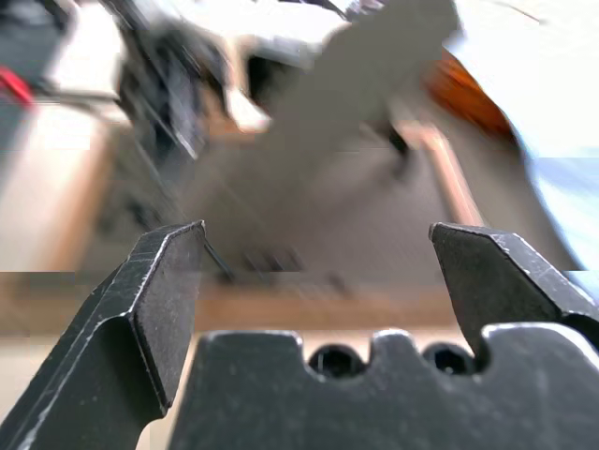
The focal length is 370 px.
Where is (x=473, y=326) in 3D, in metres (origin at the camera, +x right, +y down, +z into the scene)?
(0.041, 0.023, 0.083)

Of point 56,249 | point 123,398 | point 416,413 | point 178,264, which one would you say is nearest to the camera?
point 416,413

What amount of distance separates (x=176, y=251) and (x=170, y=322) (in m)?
0.02

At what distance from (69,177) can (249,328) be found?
19.8cm

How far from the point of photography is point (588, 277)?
0.26 m

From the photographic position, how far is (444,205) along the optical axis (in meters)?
0.31

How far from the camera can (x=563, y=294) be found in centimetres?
6.2

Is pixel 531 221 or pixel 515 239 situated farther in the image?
pixel 531 221

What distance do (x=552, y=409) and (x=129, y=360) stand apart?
0.06 metres

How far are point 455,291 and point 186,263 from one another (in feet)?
0.22

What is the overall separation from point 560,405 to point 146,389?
0.06 m

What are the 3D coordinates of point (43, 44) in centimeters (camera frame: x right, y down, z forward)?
(-27.2, -19.5, 39.5)

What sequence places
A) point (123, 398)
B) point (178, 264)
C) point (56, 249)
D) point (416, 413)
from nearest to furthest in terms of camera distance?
point (416, 413) → point (123, 398) → point (178, 264) → point (56, 249)

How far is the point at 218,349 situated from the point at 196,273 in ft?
0.17

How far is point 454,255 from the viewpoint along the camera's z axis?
0.307 feet

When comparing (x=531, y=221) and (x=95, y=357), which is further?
(x=531, y=221)

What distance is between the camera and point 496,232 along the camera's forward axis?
0.08 metres

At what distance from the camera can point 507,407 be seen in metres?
0.04

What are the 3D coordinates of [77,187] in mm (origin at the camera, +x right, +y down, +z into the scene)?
(-171, -30, 288)

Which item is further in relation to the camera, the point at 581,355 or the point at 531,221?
the point at 531,221

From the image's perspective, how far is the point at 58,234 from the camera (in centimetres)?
25.5

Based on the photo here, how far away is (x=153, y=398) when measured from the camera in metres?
0.07

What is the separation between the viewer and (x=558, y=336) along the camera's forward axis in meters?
0.05
